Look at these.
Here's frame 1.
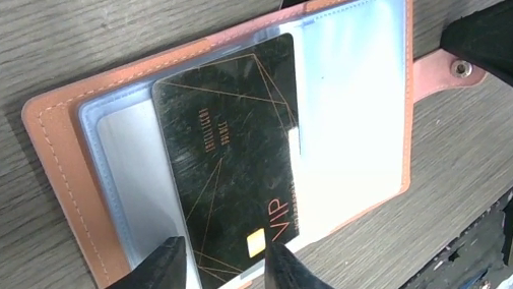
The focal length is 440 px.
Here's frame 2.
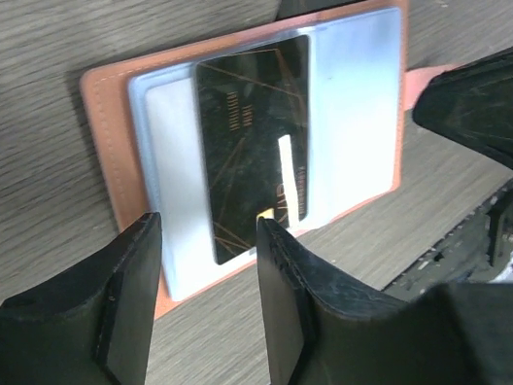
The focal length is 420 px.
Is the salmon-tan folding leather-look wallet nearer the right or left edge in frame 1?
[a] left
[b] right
a
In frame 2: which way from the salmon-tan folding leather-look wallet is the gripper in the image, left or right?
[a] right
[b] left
a
